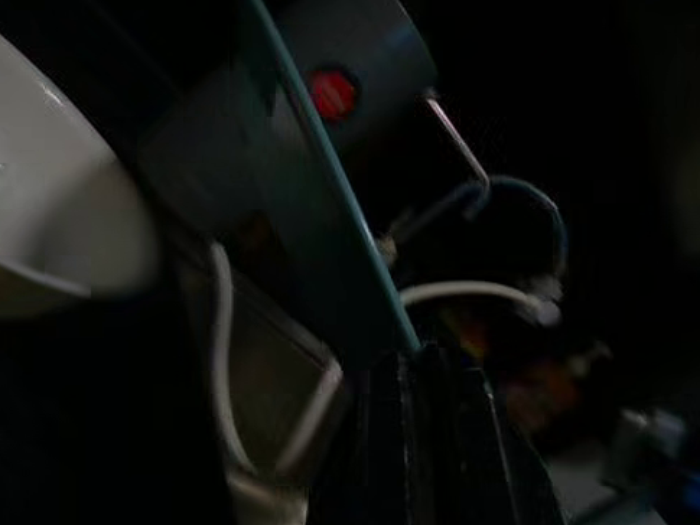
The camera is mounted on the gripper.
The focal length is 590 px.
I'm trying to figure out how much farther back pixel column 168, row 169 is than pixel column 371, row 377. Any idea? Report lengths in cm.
Compared with pixel column 371, row 377, pixel column 168, row 169 is farther from the lens by 35.1 cm.
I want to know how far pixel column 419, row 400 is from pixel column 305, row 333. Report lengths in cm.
As the crow flies, pixel column 419, row 400 to pixel column 305, row 333 is 50.0 cm.
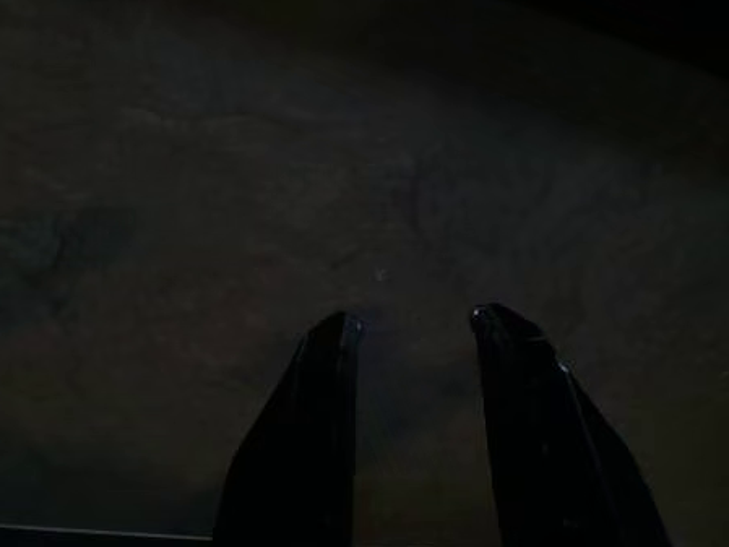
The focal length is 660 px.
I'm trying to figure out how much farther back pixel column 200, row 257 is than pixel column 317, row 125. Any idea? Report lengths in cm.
Compared with pixel column 317, row 125, pixel column 200, row 257 is farther from the lens by 6.2 cm.
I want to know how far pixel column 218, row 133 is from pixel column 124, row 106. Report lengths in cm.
As the crow flies, pixel column 218, row 133 to pixel column 124, row 106 is 3.5 cm.
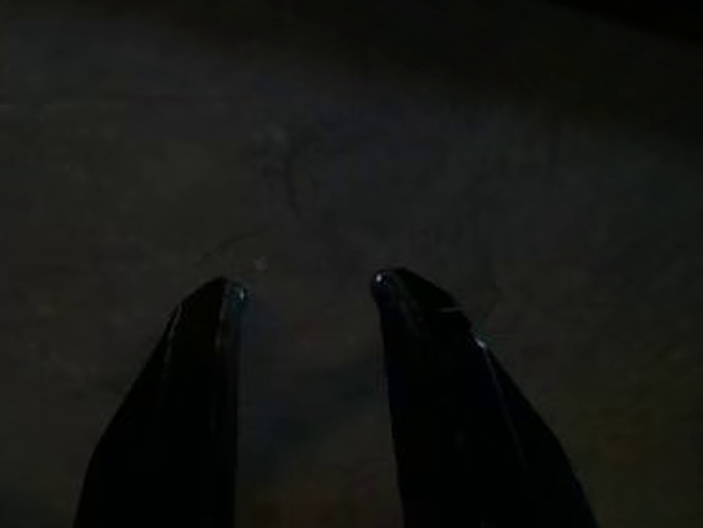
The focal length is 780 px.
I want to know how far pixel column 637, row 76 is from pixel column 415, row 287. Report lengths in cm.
As the crow flies, pixel column 637, row 76 to pixel column 415, row 287 is 19.8 cm.
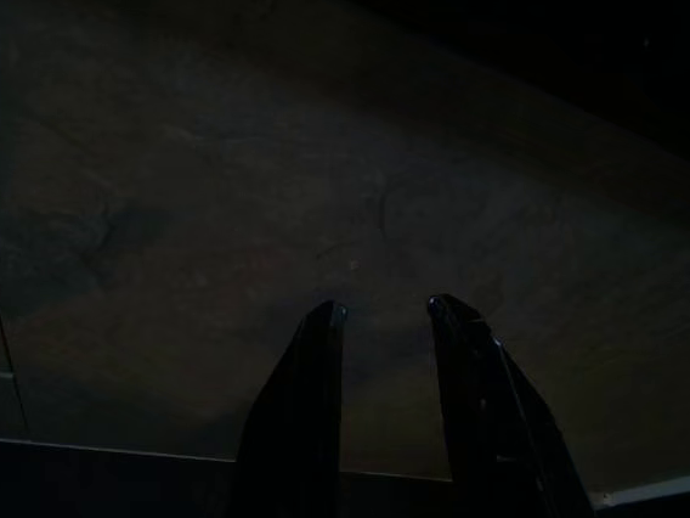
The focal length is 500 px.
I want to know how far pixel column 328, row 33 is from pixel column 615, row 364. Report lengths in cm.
As the crow flies, pixel column 328, row 33 to pixel column 615, row 364 is 40.4 cm.
